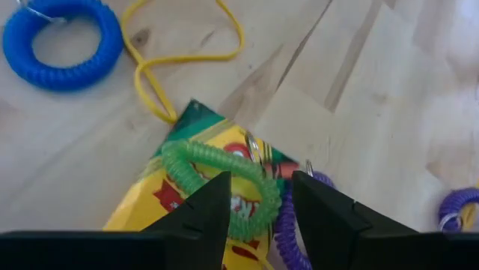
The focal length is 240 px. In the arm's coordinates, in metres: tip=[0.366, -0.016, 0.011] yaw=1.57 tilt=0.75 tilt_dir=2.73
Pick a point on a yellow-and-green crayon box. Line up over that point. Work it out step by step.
Yellow-and-green crayon box: pixel (162, 196)
Spot straight below the gripper: (253, 183)
Error right in the image ≈ -0.042 m
Error up in the image ≈ -0.007 m
Image right, in the arm's axes = (cos(yaw), sin(yaw)) = (cos(1.57), sin(1.57)) = (0.001, 1.000)
Image up, in the arm's axes = (-sin(yaw), cos(yaw)) = (-1.000, 0.001)
Move = error right · image right + error up · image up = -0.042 · (0.001, 1.000) + (-0.007) · (-1.000, 0.001) = (0.007, -0.042) m
Goal = tip + move = (0.366, -0.016) + (0.007, -0.042) = (0.373, -0.058) m
Distance to move = √(0.007² + (-0.042)²) = 0.043 m
Lined up to begin with (within 0.02 m)? 0.043 ≥ 0.02, so no
